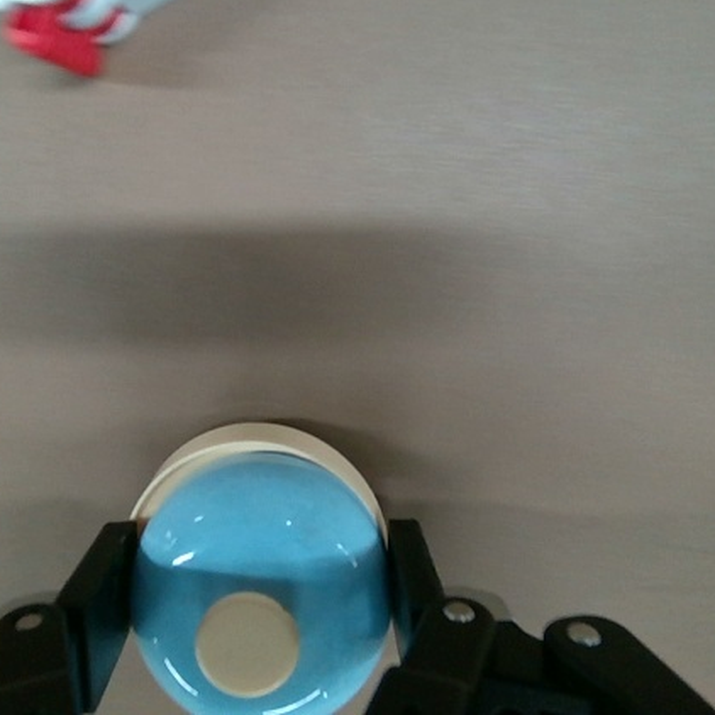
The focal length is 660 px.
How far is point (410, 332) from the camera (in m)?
0.158
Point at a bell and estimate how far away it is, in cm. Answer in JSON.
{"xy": [258, 622], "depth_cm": 11.9}
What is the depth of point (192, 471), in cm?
14.1
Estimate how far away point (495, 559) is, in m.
0.163
